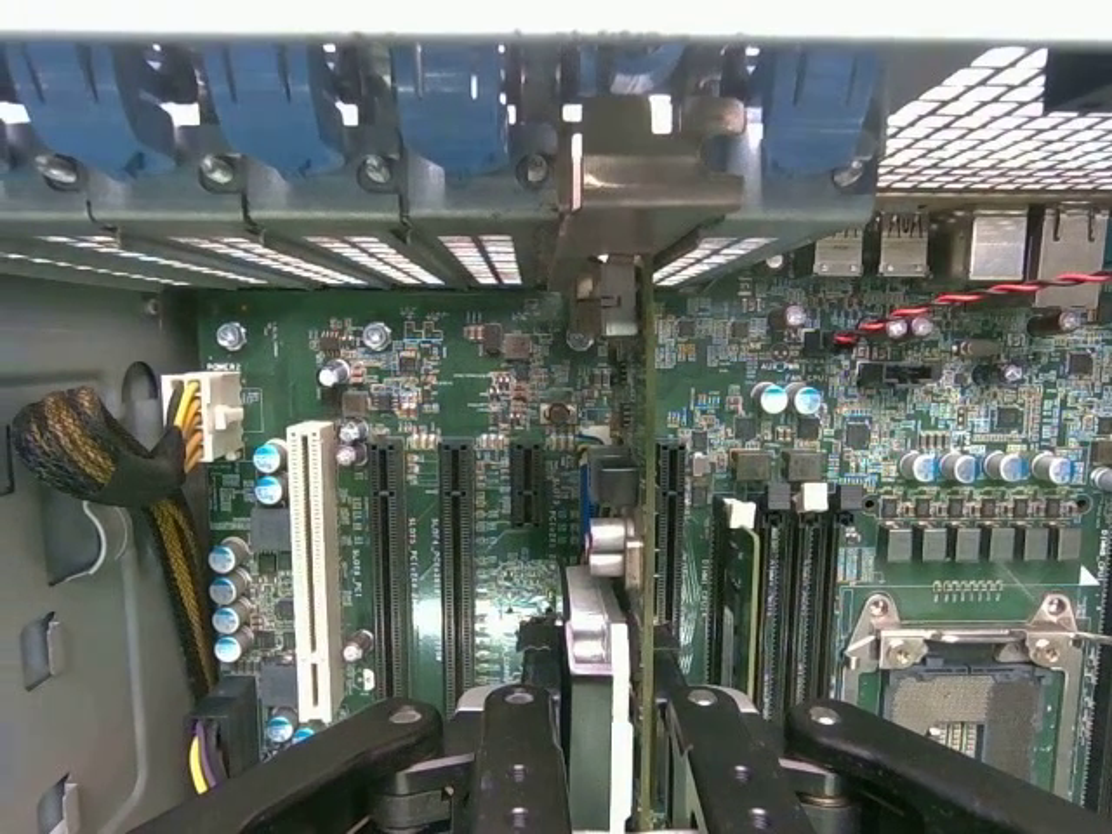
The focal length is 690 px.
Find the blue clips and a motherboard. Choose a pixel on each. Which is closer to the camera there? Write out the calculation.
Blue clips: pixel (454, 105), depth ≈ 7.4 cm
Motherboard: pixel (973, 400), depth ≈ 20.3 cm
Comparison: 7.4 < 20.3
Closer to the camera: blue clips
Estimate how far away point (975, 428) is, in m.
0.204
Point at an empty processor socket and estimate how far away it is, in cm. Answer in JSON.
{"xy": [965, 668], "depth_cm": 21.0}
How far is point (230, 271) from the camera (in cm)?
15.3
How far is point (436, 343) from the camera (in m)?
0.198
